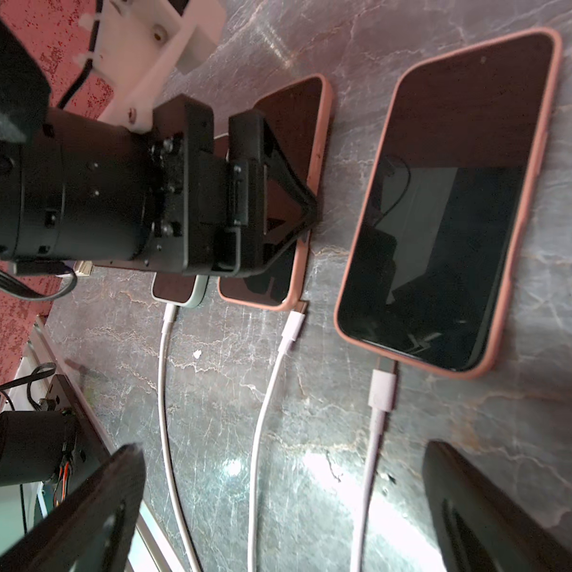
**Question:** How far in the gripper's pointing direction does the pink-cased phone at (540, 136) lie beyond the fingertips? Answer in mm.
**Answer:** Around 85 mm forward.

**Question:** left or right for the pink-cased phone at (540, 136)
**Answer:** Right, as far as I can tell.

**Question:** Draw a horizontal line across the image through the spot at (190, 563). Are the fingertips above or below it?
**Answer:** The fingertips appear above the spot at (190, 563) in the image.

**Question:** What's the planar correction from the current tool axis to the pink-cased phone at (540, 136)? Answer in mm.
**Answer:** Move the gripper 110 mm right and 78 mm up.

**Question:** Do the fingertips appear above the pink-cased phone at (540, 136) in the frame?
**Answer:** No.

